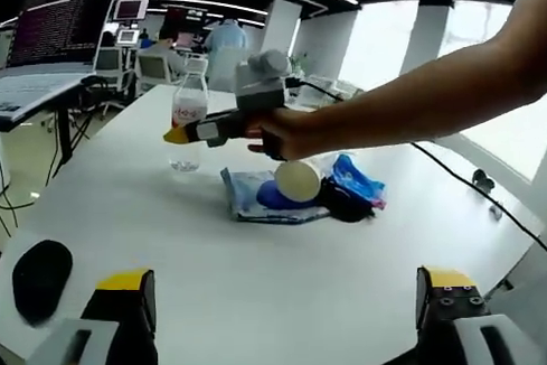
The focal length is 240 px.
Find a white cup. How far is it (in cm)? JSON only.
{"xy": [299, 179], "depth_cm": 36.9}
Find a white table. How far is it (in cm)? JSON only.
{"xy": [267, 265], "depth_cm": 26.7}
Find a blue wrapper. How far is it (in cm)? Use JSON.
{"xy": [359, 177], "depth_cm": 44.0}
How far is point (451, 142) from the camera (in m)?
2.168
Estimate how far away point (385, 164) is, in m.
0.732
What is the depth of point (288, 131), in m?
0.284
